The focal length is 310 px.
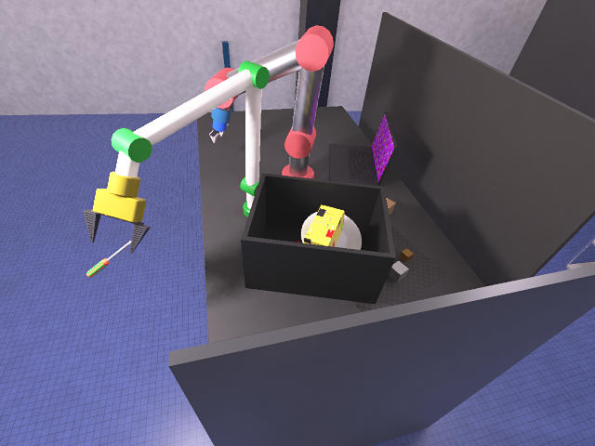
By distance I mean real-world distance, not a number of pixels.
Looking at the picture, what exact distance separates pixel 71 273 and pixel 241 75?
6.111 feet

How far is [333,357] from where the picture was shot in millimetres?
538

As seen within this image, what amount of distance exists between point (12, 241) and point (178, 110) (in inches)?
86.44

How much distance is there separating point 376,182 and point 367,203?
36.8 cm

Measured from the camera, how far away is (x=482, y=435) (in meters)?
1.480

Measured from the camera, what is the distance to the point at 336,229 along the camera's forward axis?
857 millimetres

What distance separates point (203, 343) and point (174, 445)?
1.526 feet

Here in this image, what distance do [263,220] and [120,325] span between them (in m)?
1.247

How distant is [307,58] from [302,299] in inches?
29.72

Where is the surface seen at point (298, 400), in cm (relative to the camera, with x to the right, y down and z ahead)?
(0.3, 37.6, 66.2)

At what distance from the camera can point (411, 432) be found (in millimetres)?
1466

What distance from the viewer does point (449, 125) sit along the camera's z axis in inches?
50.68

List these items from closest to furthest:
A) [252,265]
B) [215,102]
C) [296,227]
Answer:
[215,102] → [252,265] → [296,227]

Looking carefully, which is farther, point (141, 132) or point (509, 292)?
point (141, 132)

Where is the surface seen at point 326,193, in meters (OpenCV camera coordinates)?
(0.097, -0.097, 1.035)

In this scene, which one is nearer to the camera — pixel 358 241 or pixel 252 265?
pixel 252 265

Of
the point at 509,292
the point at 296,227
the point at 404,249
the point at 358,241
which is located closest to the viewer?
the point at 509,292

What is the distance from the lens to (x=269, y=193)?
1060mm

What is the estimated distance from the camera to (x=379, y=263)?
814 mm

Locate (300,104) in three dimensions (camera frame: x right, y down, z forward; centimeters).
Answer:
(1.2, -42.3, 111.4)

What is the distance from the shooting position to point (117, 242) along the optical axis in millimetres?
2185

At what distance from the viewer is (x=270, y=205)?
109.8 centimetres

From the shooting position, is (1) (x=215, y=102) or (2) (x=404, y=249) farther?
(2) (x=404, y=249)
